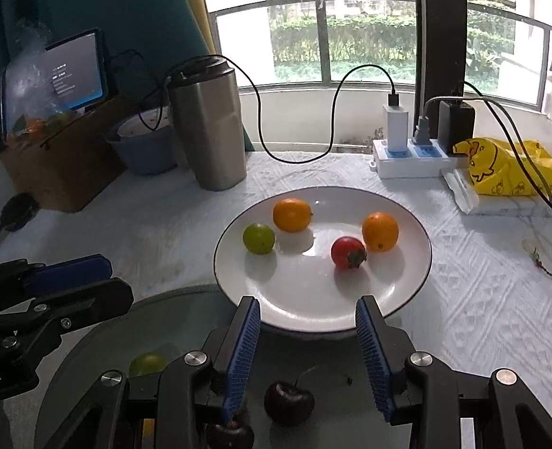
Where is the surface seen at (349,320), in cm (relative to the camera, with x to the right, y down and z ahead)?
(5.1, 6.8, 19.4)

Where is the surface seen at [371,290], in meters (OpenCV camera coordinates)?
(0.073, 0.052, 0.215)

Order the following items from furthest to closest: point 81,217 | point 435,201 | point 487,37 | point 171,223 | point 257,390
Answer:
point 487,37 → point 81,217 → point 171,223 → point 435,201 → point 257,390

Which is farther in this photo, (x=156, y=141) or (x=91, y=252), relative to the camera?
(x=156, y=141)

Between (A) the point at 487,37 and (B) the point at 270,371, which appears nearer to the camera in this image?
(B) the point at 270,371

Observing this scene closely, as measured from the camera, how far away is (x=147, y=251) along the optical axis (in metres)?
0.309

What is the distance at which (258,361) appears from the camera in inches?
7.49

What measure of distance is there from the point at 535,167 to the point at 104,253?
495 millimetres

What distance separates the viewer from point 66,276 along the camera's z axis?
0.138 m

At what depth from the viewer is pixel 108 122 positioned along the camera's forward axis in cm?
43.7

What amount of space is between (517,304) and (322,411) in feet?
0.588

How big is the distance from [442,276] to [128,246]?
336 millimetres

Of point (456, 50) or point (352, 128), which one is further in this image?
point (352, 128)

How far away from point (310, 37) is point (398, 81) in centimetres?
65.2

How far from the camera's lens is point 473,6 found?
1.128m

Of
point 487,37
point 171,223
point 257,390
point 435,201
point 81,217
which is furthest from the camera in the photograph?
point 487,37

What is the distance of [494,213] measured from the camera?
0.256 m

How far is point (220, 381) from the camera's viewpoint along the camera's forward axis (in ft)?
0.241

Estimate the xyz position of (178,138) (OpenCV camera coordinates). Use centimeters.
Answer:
(-13.4, -11.4, 36.9)

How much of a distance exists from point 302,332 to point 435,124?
1.189ft

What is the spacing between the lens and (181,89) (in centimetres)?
30.5

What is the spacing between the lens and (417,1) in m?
0.326

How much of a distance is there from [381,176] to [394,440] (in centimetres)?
30.8
